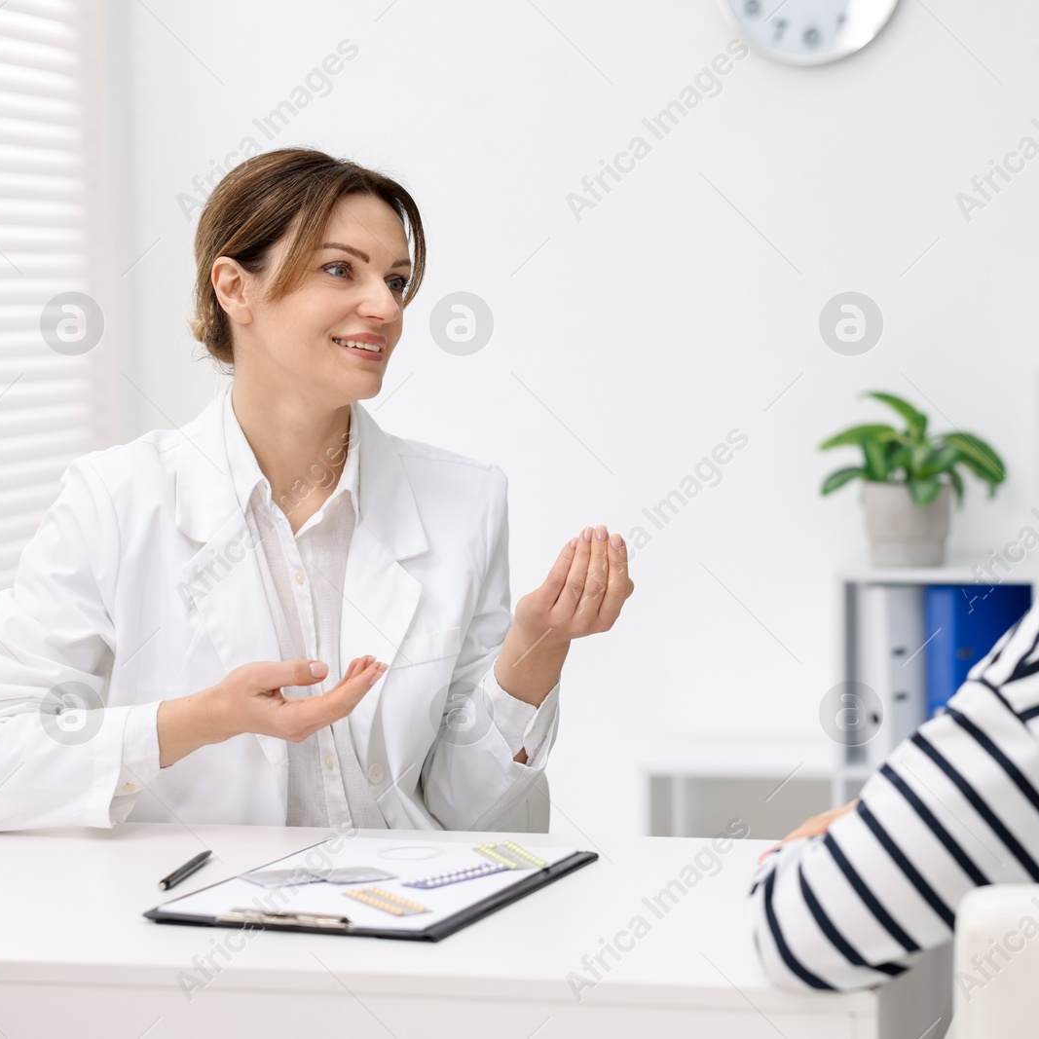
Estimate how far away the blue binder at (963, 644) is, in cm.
568.7
